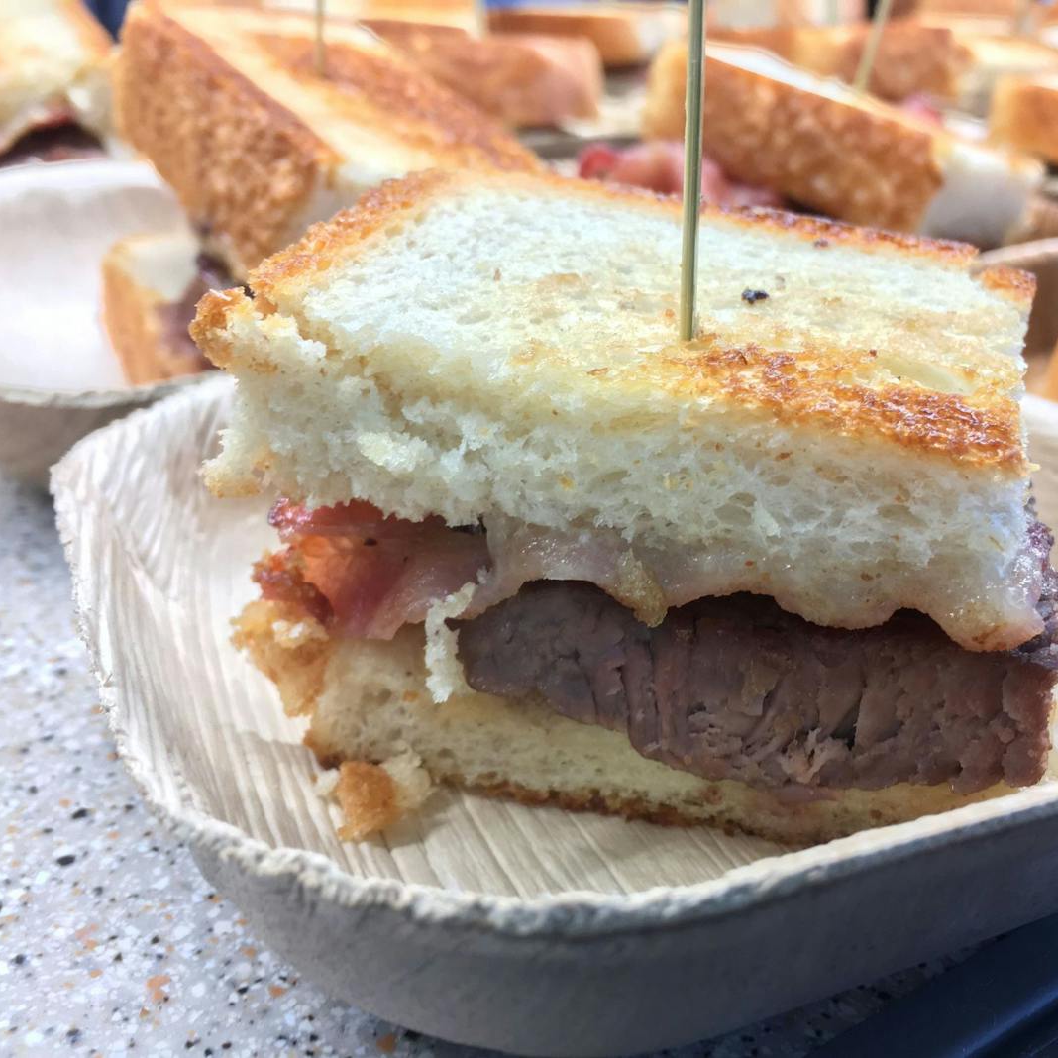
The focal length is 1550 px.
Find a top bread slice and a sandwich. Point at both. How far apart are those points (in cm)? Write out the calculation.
Top bread slice: at (644, 418), depth: about 12.9 cm
Sandwich: at (637, 508), depth: about 13.3 cm
Difference in the image plane: about 0.7 cm
Depth difference = 13.3 - 12.9 = 0.4 cm
Distance = sqrt(difference in the image plane^2 + depth difference^2) = sqrt(0.7^2 + 0.4^2) = 0.8 cm
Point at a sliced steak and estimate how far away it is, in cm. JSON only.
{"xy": [779, 686], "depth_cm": 13.9}
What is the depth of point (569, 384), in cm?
13.0
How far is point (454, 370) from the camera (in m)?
0.13
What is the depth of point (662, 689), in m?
0.14
